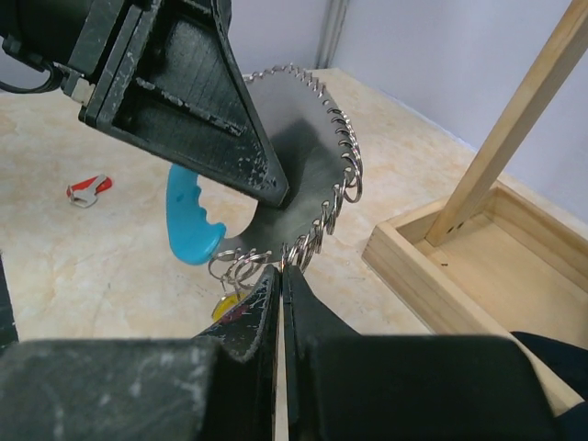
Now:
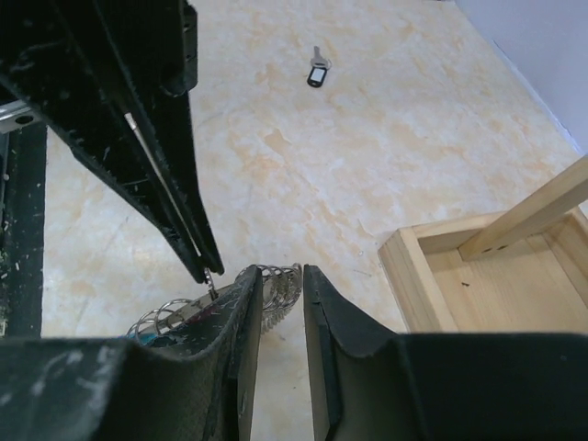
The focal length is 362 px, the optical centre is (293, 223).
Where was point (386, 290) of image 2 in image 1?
[383, 288]
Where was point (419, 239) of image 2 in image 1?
[397, 229]
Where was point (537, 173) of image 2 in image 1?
[455, 171]
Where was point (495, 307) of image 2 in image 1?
[476, 276]
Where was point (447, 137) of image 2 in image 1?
[377, 159]
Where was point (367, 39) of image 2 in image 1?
hidden
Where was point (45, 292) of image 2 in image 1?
hidden
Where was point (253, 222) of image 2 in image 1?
hidden
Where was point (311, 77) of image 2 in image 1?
hidden
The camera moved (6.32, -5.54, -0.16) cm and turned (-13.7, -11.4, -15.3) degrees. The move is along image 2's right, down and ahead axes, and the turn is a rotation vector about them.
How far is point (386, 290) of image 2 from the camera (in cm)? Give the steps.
Same point in image 1: (383, 288)
Lens distortion: small
With the camera's turn undone = (383, 288) rotated by (13.7, 11.4, 15.3) degrees = (451, 235)
Parallax in x = 451 - 386 = 65 px
Pixels from centre = 451 - 293 = 158 px
Depth = (focal length · move right - pixels from centre · move ahead) / parallax = (362 · 6.32 - 158 · (-0.16)) / 65 = (2287.84 - (-25.28)) / 65 = 2313.12 / 65 = 35.6 cm
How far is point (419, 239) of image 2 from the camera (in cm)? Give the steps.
Same point in image 1: (397, 229)
Lens distortion: small
With the camera's turn undone = (397, 229) rotated by (13.7, 11.4, 15.3) degrees = (489, 179)
Parallax in x = 489 - 419 = 70 px
Pixels from centre = 489 - 293 = 196 px
Depth = (focal length · move right - pixels from centre · move ahead) / parallax = (362 · 6.32 - 196 · (-0.16)) / 70 = (2287.84 - (-31.36)) / 70 = 2319.2 / 70 = 33.1 cm
